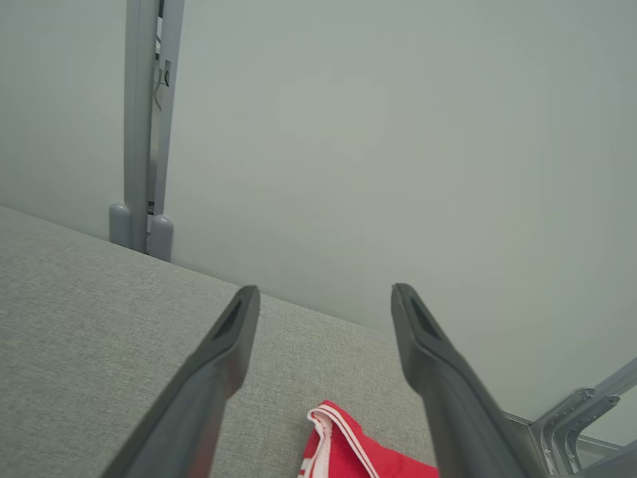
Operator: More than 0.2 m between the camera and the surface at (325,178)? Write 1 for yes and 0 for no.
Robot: 1
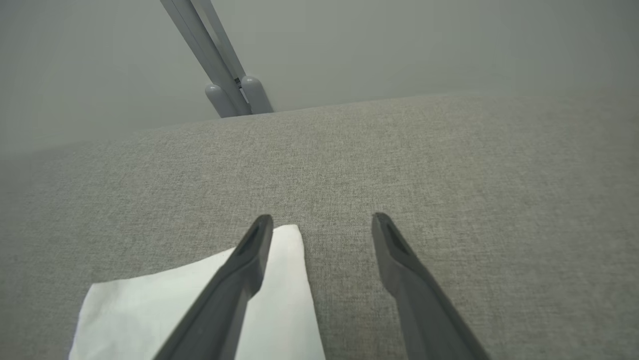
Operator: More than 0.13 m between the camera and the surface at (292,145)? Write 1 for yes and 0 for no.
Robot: 1
